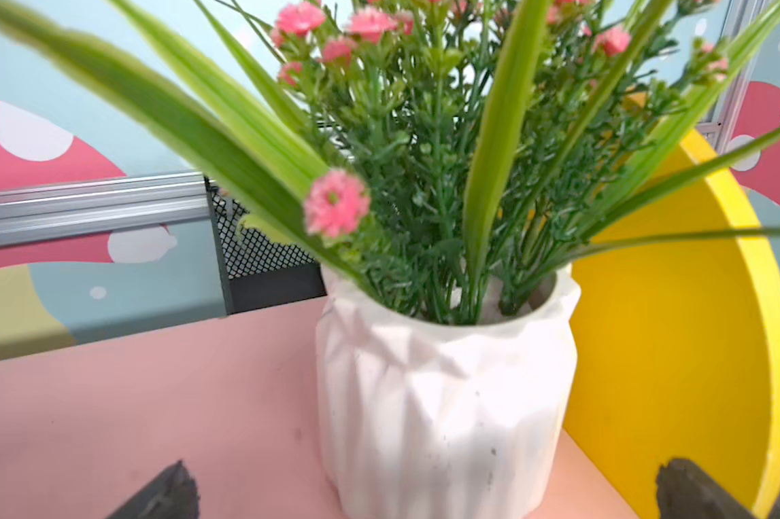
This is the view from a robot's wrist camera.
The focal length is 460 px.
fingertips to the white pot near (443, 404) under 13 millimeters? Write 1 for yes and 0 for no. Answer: 0
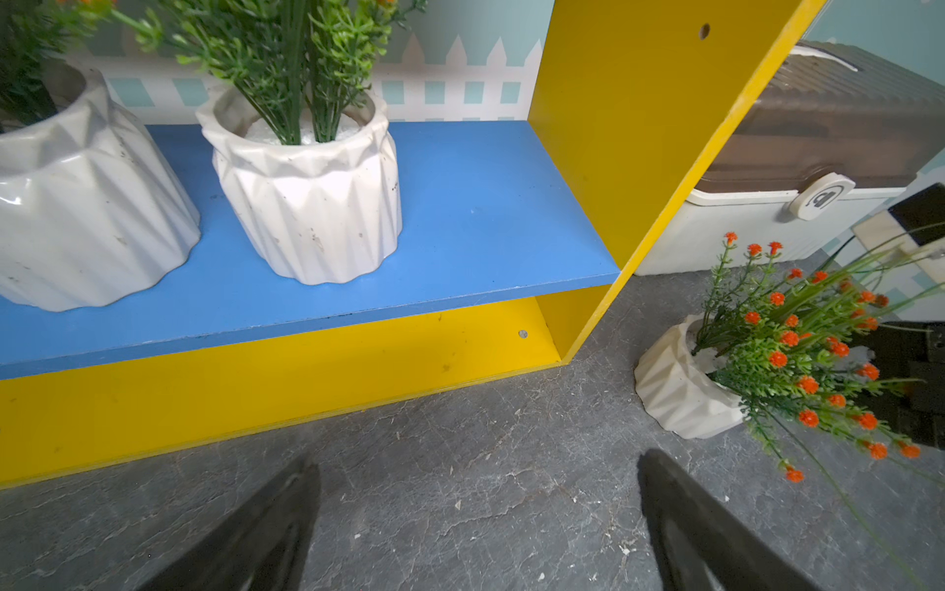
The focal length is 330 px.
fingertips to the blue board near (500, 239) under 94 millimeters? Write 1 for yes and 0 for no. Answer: 0
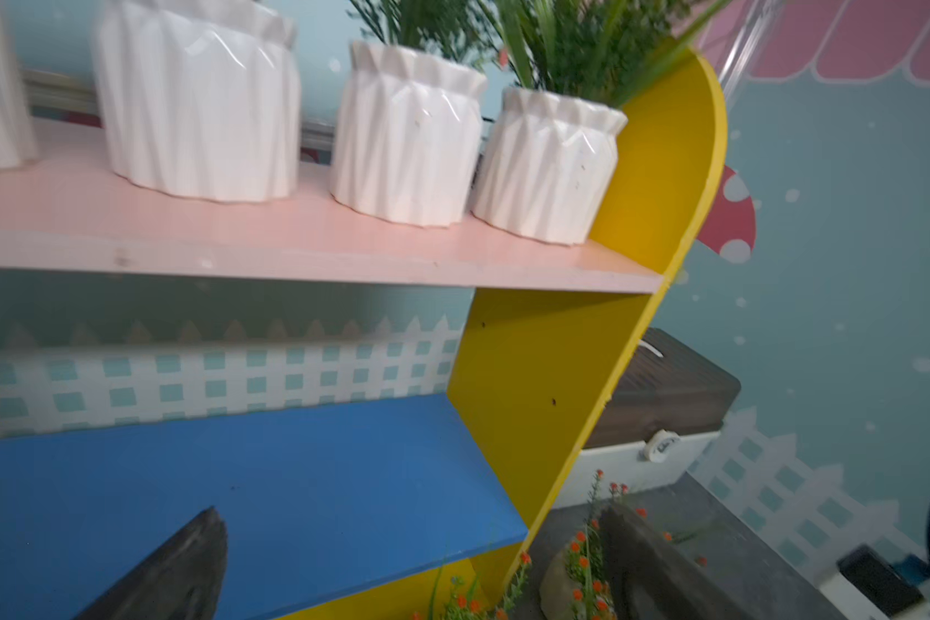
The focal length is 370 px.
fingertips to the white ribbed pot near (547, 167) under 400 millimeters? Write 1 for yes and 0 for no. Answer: 1
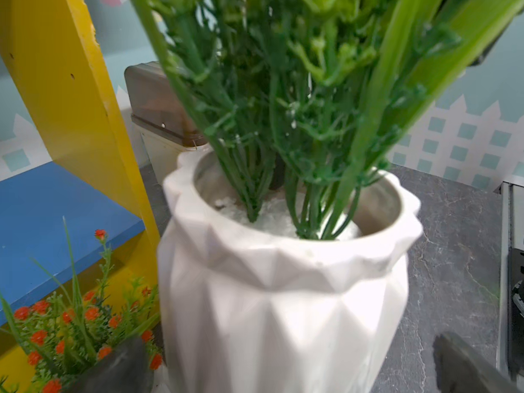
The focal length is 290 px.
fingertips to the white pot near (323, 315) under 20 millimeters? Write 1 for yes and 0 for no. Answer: 0
